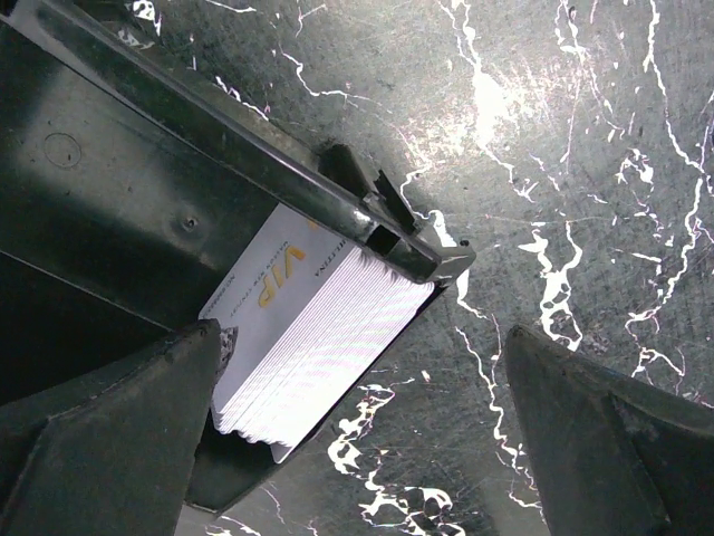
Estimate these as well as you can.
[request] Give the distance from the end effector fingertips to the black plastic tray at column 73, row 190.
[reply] 121mm in a straight line.
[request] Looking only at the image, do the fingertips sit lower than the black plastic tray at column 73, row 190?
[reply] Yes.
